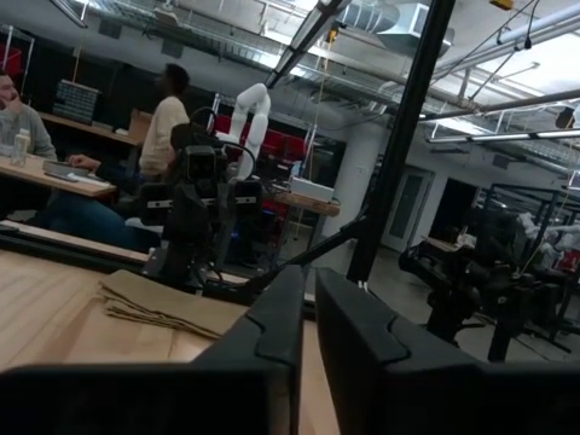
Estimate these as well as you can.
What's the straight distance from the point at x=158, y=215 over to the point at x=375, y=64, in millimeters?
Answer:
4694
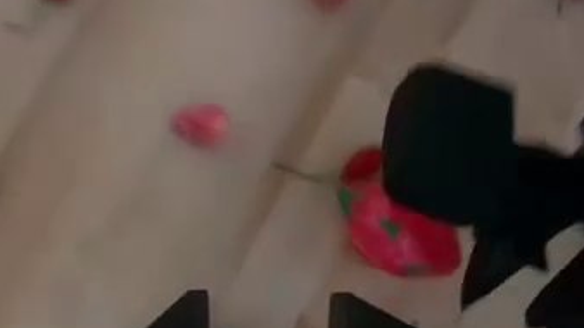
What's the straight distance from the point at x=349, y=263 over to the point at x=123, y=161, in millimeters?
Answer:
141
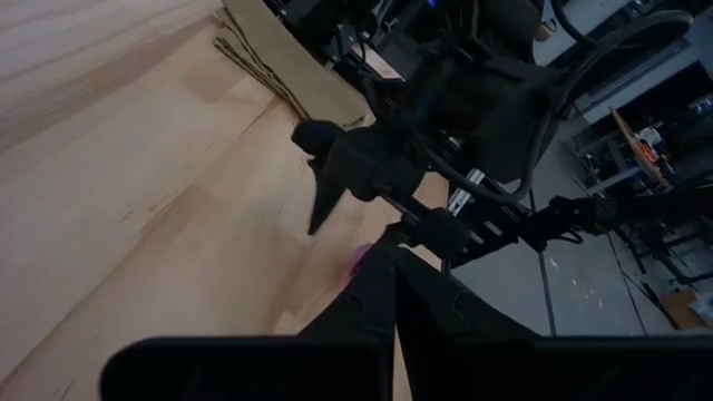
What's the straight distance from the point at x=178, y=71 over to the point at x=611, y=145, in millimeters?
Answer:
6697
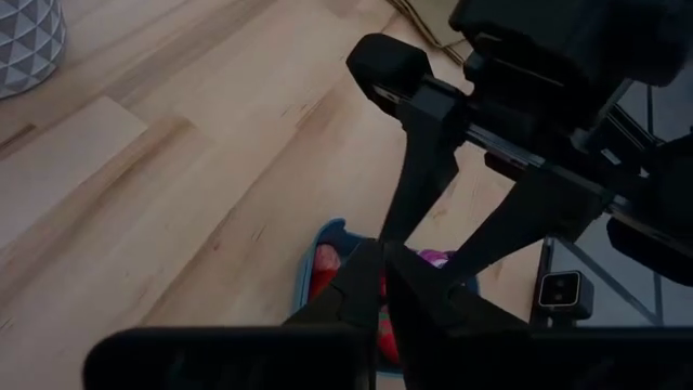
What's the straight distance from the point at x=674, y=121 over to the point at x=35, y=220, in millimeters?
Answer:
4898
